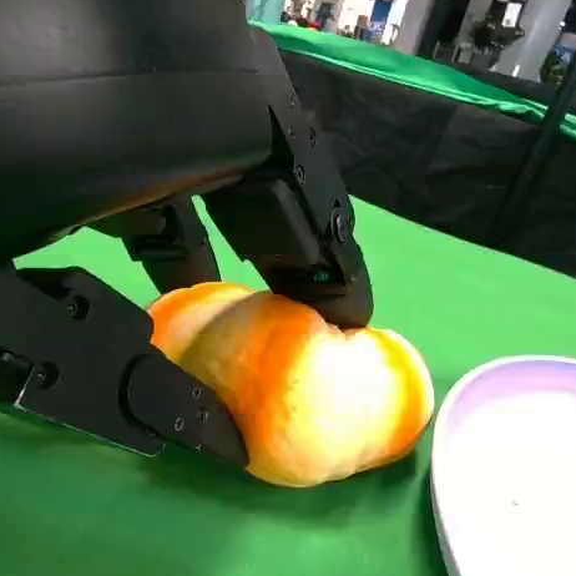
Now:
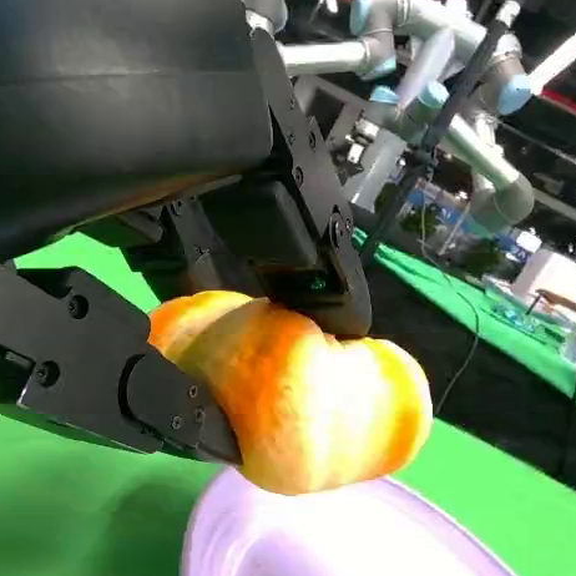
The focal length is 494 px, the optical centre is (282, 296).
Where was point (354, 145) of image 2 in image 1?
[509, 4]
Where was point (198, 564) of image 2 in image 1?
[453, 509]
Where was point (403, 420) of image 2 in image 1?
moved
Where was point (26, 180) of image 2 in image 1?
on the gripper
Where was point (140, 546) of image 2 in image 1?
[371, 486]
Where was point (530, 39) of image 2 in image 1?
out of view
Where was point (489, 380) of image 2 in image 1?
out of view
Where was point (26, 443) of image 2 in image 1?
hidden
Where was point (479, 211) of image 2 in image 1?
out of view
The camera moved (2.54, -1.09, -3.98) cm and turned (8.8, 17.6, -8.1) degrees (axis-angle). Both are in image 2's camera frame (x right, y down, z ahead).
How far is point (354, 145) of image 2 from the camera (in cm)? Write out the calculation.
Same point in image 1: (509, 4)
Lens distortion: too large to triangulate
Depth by eye ≈ 147.8 cm
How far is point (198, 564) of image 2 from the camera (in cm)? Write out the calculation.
Same point in image 1: (453, 509)
Lens distortion: small
With the camera's turn undone = (453, 509) rotated by (-8.8, -17.6, 8.1) degrees = (265, 605)
Shift in x = 265 - 198 = 67 px
Pixels from centre = 265 - 282 = -17 px
Depth = (focal length · move right - pixels from centre · move ahead) / shift = (494 · 2.54 - (-17) · (-3.98)) / 67 = (1254.76 - 67.66) / 67 = 1187.1 / 67 = 17.7 cm
